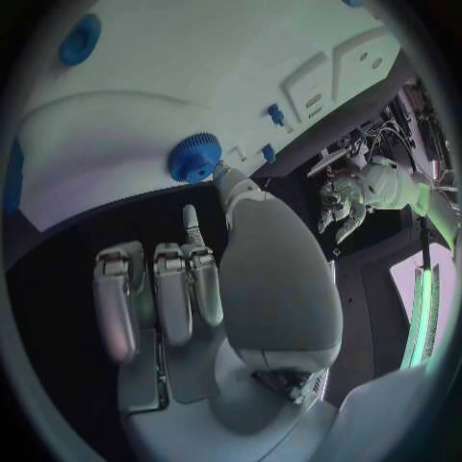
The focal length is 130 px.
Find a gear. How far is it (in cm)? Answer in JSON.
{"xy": [196, 157], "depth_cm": 11.5}
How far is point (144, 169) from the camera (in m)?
0.107
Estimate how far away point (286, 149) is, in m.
0.267
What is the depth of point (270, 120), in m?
0.140
